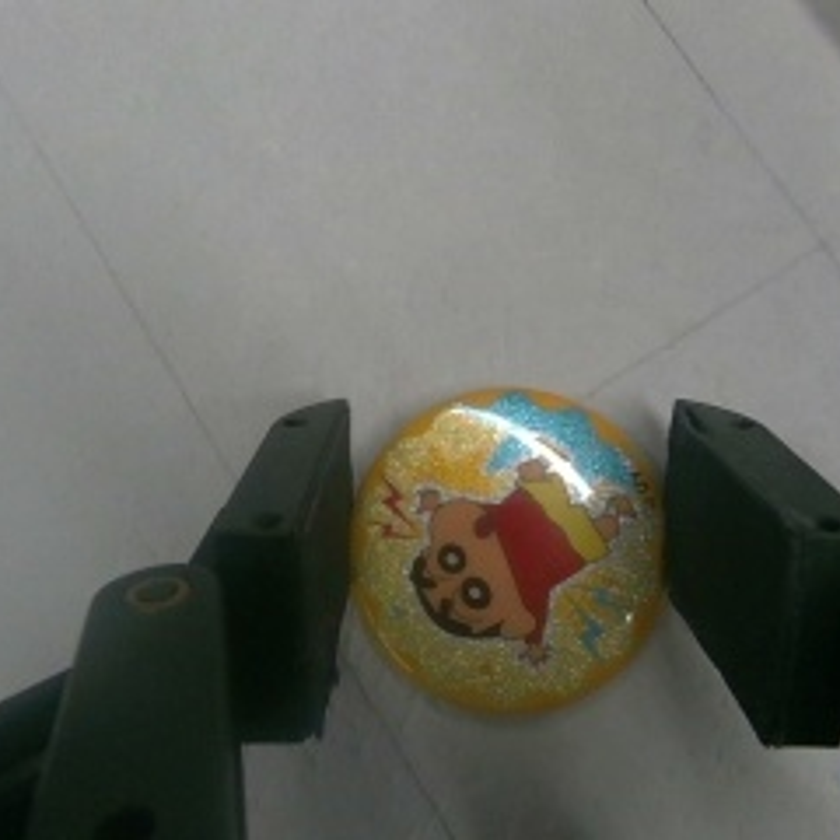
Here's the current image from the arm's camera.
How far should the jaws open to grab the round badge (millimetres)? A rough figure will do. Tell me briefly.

The breadth of the round badge is about 35 mm.

